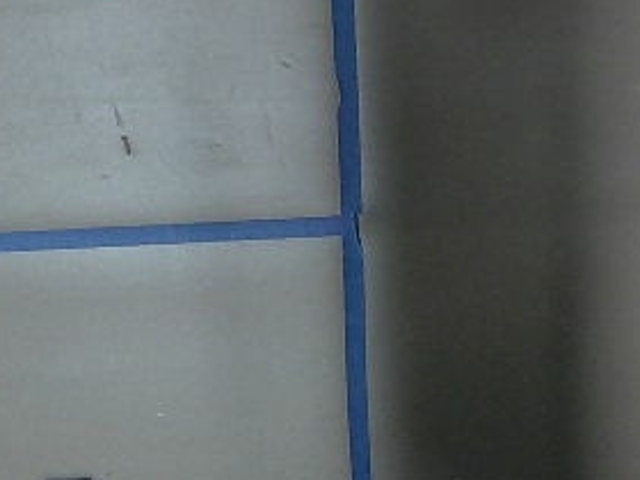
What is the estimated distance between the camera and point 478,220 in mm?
503

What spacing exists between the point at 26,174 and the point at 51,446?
0.485ft

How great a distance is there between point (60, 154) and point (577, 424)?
0.940 ft

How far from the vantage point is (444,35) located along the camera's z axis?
46.9 cm

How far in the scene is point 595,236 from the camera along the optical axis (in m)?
0.505

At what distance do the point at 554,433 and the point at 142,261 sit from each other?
0.223 meters

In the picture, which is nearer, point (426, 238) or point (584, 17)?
point (584, 17)

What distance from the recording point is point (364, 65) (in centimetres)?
47.5

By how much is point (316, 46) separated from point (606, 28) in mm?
129

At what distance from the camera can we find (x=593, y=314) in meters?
0.521

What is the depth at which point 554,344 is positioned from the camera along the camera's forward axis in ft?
1.731

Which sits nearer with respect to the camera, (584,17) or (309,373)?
(584,17)

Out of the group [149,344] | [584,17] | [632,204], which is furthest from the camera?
[149,344]

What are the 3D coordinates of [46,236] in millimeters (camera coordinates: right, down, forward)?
(-130, -2, 510)

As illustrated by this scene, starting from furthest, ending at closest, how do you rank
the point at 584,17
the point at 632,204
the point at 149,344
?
1. the point at 149,344
2. the point at 632,204
3. the point at 584,17

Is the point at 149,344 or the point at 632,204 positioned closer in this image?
the point at 632,204

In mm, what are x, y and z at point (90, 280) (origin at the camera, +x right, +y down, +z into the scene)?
(-111, 19, 518)

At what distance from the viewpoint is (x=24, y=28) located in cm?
47.0

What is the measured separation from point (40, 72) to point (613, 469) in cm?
34.5

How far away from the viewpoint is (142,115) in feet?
1.591

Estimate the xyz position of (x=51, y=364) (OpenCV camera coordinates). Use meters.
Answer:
(-0.133, 0.061, 0.537)

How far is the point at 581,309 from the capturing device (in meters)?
0.521

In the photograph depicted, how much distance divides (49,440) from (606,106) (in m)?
0.322
